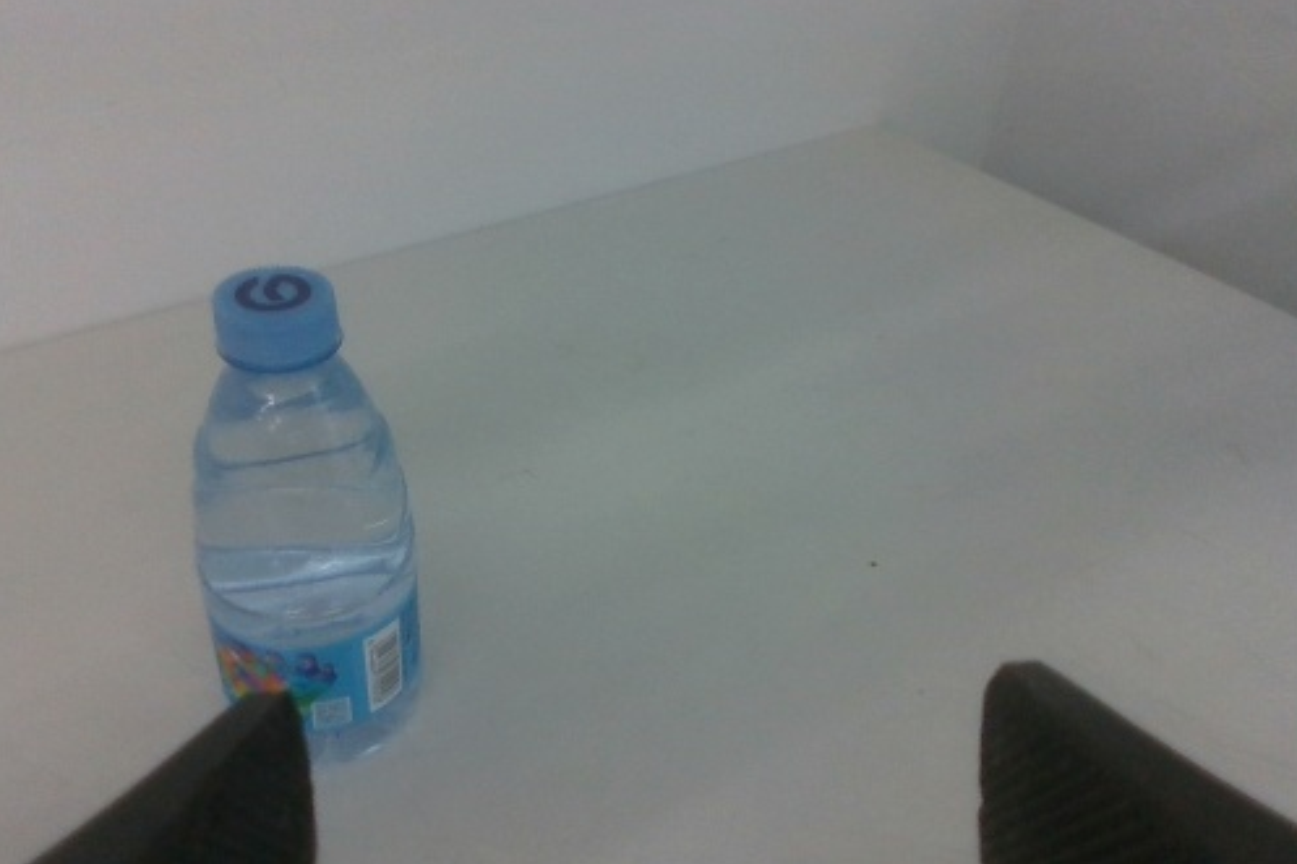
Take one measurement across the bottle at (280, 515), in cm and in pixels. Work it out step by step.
Physical span ~ 5.9 cm
Edge pixels: (196, 521), (407, 507)
Span in the image = sqrt((407 - 196)**2 + (521 - 507)**2) = 211 px
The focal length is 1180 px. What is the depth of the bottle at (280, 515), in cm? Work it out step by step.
Depth = focal length * physical span / span in the image = 1180 * 5.9 / 211 = 33.0 cm
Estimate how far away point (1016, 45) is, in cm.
92.6
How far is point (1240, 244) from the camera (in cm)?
81.9
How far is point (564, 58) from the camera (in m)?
0.680
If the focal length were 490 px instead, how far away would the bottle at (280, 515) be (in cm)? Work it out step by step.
Depth = focal length * physical span / span in the image = 490 * 5.9 / 211 = 13.7 cm
